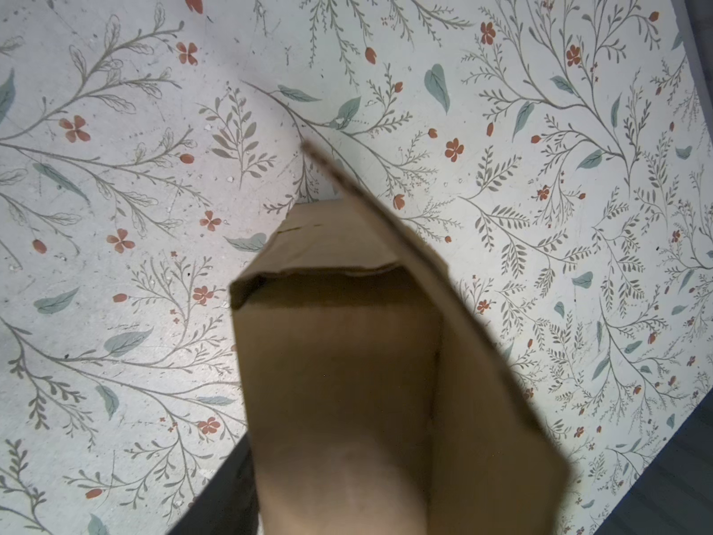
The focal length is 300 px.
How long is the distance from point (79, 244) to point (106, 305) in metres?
0.040

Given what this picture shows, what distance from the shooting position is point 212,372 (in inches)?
8.92

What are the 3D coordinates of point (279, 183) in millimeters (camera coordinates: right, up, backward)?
(-54, 55, -209)

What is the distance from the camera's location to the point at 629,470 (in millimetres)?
482

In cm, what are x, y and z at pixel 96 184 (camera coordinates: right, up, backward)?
(-15.7, 4.7, -17.5)

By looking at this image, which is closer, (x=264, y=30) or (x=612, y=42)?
(x=264, y=30)

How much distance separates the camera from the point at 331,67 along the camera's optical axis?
203mm

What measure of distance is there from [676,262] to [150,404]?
58.2 centimetres

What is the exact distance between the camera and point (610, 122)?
0.967ft

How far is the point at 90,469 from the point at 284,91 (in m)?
0.290

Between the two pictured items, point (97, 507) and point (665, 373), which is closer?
point (97, 507)

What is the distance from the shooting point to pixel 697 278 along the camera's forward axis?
409mm

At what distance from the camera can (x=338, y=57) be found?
0.664ft

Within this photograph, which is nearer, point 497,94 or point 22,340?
point 22,340

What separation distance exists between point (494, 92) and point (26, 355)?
14.85 inches

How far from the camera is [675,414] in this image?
1.587ft

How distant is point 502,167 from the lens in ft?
0.878

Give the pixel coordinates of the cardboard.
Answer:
[334, 347]
